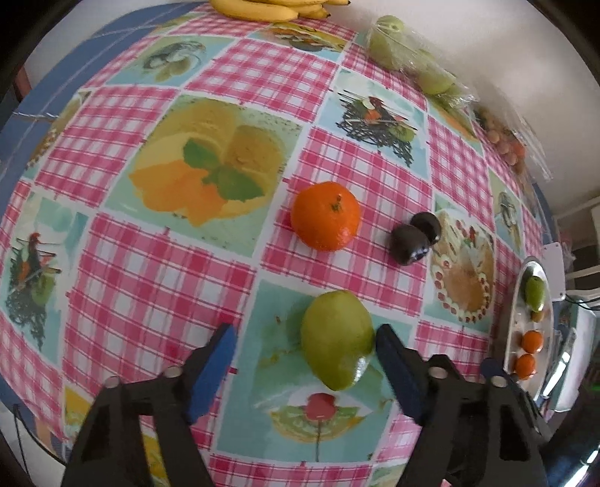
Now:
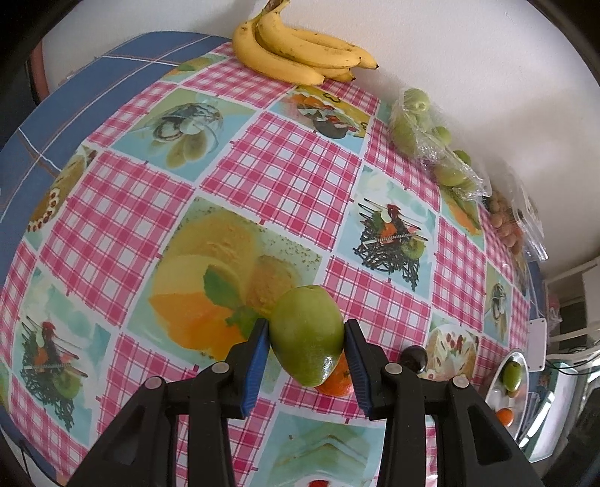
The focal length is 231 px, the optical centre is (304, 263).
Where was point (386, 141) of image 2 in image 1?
[365, 57]
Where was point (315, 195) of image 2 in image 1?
[293, 85]
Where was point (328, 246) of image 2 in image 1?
[308, 119]
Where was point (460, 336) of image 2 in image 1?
[472, 228]
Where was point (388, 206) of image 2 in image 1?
[370, 98]
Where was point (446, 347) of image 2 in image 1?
[458, 234]
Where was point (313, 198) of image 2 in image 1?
[291, 87]
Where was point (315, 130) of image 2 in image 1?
[292, 47]
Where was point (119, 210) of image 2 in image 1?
[110, 121]
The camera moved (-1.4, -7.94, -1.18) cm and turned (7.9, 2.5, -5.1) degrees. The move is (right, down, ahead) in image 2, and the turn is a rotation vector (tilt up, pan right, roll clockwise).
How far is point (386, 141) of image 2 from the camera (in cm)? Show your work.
Same point in image 1: (365, 57)
Lens distortion: too large to triangulate
Depth by eye ≈ 26.8 cm
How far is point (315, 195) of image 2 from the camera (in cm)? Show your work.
Same point in image 1: (293, 85)
Lens distortion: too large to triangulate
Depth by eye ≈ 19.8 cm
